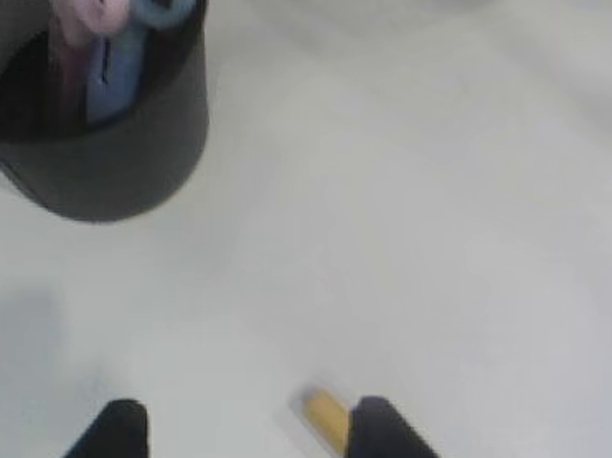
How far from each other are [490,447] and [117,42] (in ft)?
0.604

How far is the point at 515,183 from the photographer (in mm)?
308

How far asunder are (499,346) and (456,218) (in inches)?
1.90

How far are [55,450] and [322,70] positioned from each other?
0.169 metres

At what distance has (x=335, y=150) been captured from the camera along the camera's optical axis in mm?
305

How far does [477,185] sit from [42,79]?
0.538 ft

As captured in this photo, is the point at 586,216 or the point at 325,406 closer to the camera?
the point at 325,406

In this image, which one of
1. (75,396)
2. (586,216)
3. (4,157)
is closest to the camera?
(4,157)

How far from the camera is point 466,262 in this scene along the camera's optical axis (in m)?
0.300

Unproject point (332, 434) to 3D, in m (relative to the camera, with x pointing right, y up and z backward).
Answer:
(0.009, -0.069, -0.275)

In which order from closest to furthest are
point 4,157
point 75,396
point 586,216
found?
point 4,157 < point 75,396 < point 586,216

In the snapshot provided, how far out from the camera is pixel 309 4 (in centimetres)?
31.7

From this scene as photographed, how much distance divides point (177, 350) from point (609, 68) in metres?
0.194

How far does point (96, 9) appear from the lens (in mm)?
207

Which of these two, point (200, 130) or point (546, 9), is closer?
point (200, 130)

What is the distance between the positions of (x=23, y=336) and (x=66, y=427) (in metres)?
0.035

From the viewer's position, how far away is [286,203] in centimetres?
29.8

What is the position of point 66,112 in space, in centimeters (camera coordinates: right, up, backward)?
(-7.8, 3.8, -26.1)

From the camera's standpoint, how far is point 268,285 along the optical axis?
0.291 meters

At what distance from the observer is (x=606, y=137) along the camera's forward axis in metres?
0.316

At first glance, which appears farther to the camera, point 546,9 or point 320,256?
point 546,9

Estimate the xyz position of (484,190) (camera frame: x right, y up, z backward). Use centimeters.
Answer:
(6.5, 1.4, -30.7)

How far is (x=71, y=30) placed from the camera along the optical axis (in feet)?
0.736
